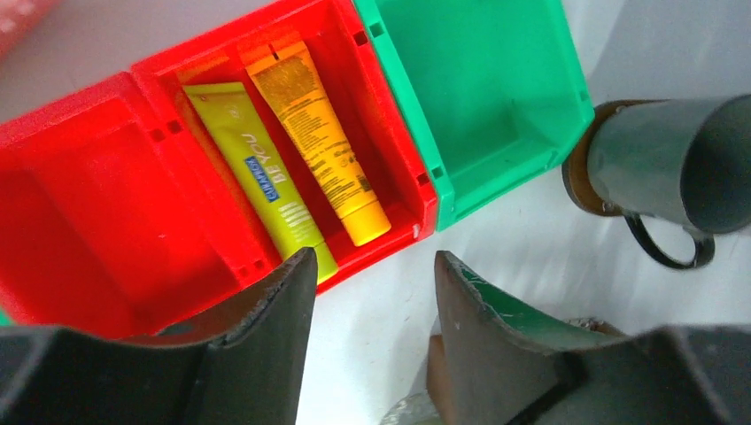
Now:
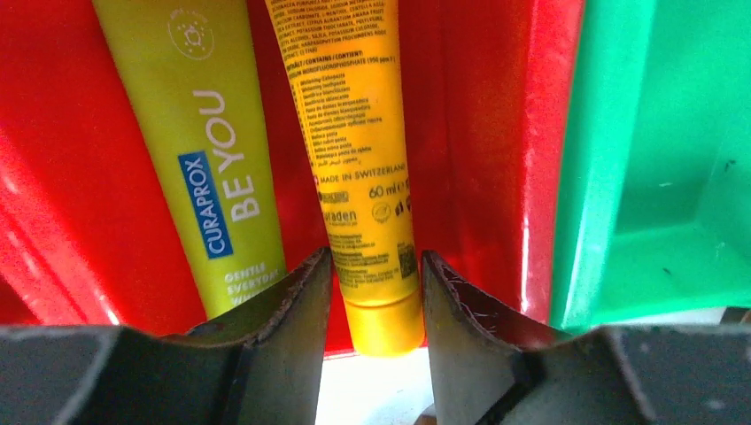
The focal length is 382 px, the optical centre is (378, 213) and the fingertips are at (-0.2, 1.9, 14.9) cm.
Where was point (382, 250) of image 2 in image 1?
[349, 180]
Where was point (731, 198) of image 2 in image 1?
[522, 116]
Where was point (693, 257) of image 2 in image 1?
[519, 151]
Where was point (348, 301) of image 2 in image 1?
[341, 214]
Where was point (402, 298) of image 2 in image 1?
[369, 202]
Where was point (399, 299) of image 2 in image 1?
[367, 203]
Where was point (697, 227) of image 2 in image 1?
[521, 139]
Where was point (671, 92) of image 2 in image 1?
[468, 77]
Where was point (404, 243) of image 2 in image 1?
[359, 175]
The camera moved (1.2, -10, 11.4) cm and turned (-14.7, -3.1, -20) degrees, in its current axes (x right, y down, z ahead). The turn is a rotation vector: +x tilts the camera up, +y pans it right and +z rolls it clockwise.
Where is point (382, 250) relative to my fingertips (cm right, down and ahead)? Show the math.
Same point in image 1: (349, 180)
Lens distortion: small
With the camera's turn undone = (349, 180) rotated by (14.7, 3.1, 20) degrees = (400, 74)
Shift in y = 74 - 250 = -176 px
Pixels from centre = 74 - 213 = -139 px
Depth = (focal length · move down - pixels from centre · move ahead) / shift = (382 · (-10) - (-139) · 11.4) / (-176) = (-3820 - (-1584.6)) / (-176) = -2235.4 / (-176) = 12.7 cm
Right of the camera = (x - centre x) · depth / focal length = (382 - 378) · 12.7 / 382 = 0.1 cm
Down from the camera = (y - centre y) · depth / focal length = (250 - 213) · 12.7 / 382 = 1.2 cm
From the fingertips = (right, down, depth) - fingertips = (0.1, 1.2, 12.7) - (-0.2, 1.9, 14.9) = (0.3, -0.7, -2.2) cm
Between the fingers? no
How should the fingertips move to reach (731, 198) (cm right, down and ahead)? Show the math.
Same point in image 1: (522, 116)
Lens distortion: small
With the camera's turn undone = (522, 116) rotated by (14.7, 3.1, 20) degrees = (605, 68)
Shift in y = 68 - 198 = -130 px
Pixels from centre = 68 - 213 = -145 px
Depth = (focal length · move down - pixels from centre · move ahead) / shift = (382 · (-10) - (-145) · 11.4) / (-130) = (-3820 - (-1653)) / (-130) = -2167 / (-130) = 16.7 cm
Right of the camera ≈ 15.6 cm
Down from the camera ≈ -0.6 cm
From the fingertips = (right, down, depth) - fingertips = (15.6, -0.6, 16.7) - (-0.2, 1.9, 14.9) = (15.8, -2.5, 1.8) cm
Between the fingers? no
